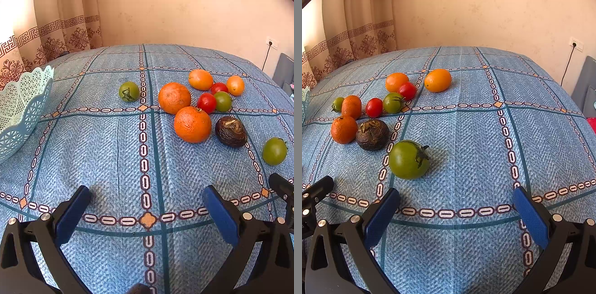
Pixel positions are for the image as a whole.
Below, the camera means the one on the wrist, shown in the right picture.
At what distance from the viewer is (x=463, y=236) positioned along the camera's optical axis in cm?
8.9

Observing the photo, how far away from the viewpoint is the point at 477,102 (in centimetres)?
18.2

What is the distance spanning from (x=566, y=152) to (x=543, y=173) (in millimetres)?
51

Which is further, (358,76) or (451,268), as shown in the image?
(358,76)

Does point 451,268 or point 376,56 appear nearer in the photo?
point 451,268

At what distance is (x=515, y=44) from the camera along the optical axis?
0.772 meters

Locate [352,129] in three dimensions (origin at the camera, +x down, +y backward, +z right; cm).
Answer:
(-2.2, -14.2, -12.0)

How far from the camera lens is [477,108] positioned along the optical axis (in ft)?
0.572

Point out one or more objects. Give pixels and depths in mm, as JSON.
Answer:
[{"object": "big green tomato", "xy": [408, 159], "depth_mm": 101}, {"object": "dark brown fruit", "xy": [372, 134], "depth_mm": 131}]

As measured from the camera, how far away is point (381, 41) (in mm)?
758

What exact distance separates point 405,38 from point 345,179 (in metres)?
1.188

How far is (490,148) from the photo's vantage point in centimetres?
13.5

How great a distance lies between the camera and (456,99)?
0.186 m

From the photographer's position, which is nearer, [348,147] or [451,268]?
[451,268]

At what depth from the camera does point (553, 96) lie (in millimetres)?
195

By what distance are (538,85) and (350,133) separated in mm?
328

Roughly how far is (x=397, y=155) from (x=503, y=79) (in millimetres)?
226

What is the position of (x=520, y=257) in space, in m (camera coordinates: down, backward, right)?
(0.085, -0.070, 0.054)
